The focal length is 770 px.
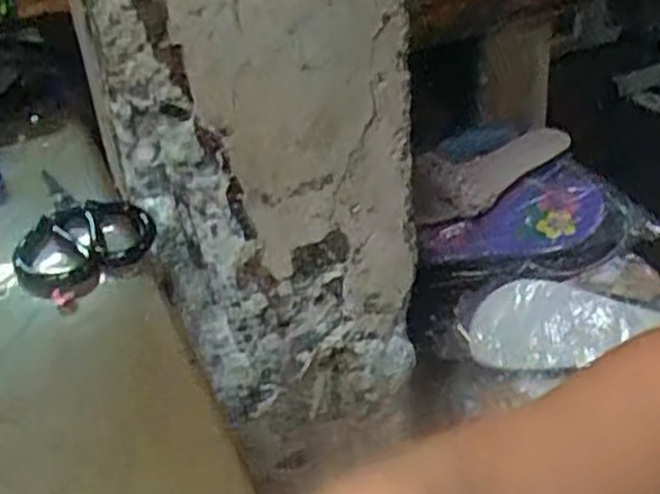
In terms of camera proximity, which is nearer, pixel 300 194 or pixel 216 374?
pixel 300 194

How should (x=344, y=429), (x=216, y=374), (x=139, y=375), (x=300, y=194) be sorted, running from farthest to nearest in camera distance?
1. (x=344, y=429)
2. (x=216, y=374)
3. (x=300, y=194)
4. (x=139, y=375)

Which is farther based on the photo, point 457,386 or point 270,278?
point 457,386

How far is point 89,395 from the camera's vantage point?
1.471 ft

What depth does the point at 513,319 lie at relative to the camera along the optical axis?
2.500ft

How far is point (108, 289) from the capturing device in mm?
523

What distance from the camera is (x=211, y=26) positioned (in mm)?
484

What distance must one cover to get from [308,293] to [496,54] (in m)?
0.573

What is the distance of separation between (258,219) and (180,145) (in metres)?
0.078

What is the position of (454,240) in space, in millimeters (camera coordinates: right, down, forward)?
(132, -6, 815)

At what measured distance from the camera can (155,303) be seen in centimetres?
51.4

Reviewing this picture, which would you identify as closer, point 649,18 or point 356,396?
point 356,396

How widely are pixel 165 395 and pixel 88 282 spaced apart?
12.7cm

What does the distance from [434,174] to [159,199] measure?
1.112ft

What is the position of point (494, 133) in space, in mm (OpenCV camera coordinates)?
(241, -168, 1136)

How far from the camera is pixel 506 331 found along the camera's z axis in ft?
2.479

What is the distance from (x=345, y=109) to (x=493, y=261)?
0.316 meters

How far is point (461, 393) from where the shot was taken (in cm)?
75.8

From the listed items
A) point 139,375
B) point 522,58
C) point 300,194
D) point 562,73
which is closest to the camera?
point 139,375

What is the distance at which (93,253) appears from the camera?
553 millimetres

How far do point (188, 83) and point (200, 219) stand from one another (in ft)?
0.398

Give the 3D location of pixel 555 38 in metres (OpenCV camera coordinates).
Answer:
(0.335, -0.309, 1.148)

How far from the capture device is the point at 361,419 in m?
0.712
